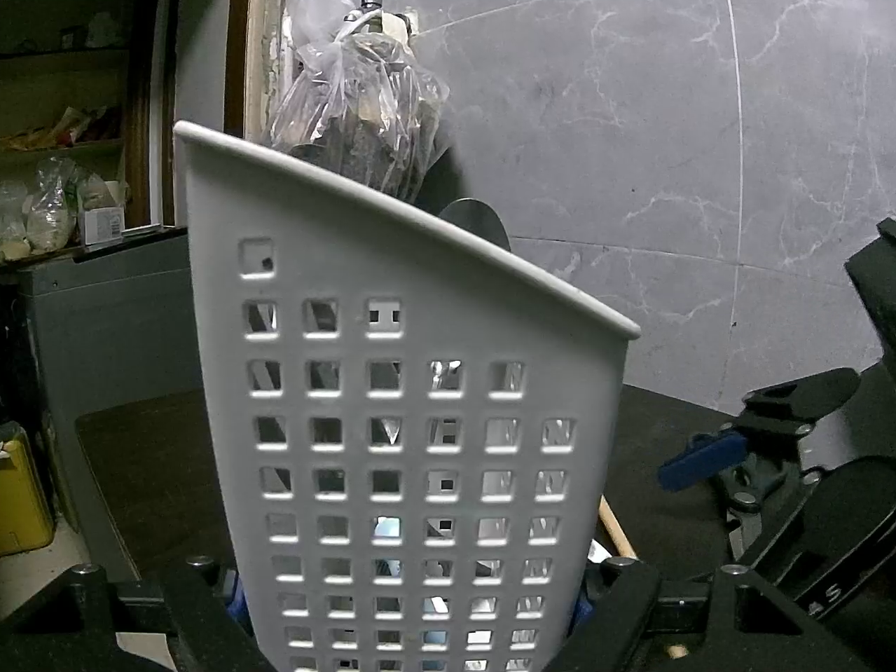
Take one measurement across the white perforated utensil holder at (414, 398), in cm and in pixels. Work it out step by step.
True size ≈ 7.2 cm
Edges: (207, 404), (617, 401)
Apparent size = √((617 - 207)² + (404 - 401)²) = 410 px
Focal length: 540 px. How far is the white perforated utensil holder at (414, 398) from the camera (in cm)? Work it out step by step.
Depth = focal length × true size / apparent size = 540 × 7.2 / 410 = 9.5 cm
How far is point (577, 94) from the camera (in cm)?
47.4
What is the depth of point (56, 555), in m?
1.211
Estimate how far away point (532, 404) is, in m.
0.088
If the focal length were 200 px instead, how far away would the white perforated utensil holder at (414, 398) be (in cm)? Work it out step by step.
Depth = focal length × true size / apparent size = 200 × 7.2 / 410 = 3.5 cm
